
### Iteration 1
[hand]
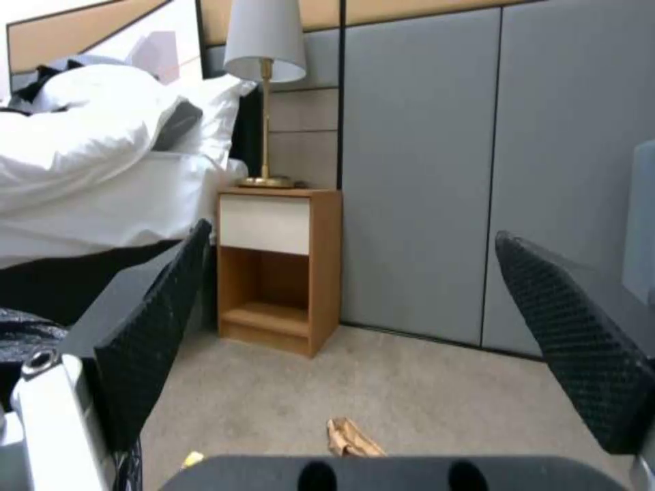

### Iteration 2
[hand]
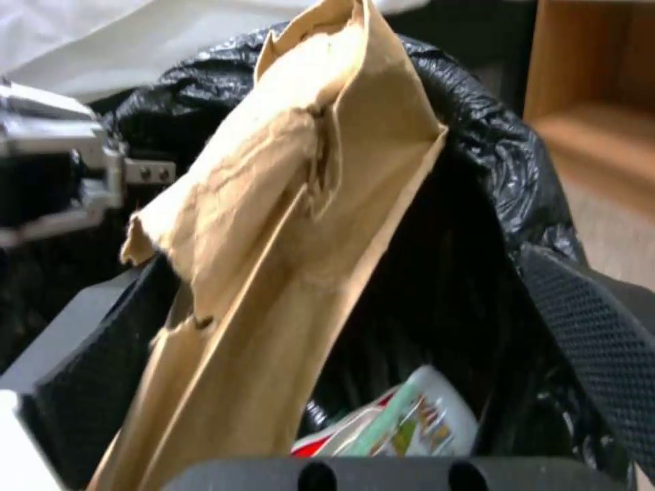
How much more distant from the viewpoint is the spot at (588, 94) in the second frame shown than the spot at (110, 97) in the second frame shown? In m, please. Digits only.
0.311
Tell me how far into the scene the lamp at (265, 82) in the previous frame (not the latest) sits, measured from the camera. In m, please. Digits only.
1.233
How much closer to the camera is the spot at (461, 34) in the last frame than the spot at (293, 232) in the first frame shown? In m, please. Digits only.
0.443
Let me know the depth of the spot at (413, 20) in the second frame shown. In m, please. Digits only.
0.592
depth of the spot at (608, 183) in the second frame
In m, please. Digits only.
0.620
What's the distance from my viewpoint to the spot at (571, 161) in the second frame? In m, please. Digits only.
0.671
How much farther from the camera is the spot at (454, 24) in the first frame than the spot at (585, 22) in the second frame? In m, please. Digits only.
0.453
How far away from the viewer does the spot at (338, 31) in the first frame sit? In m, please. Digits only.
1.283
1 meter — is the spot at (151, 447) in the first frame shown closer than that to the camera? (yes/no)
Yes.
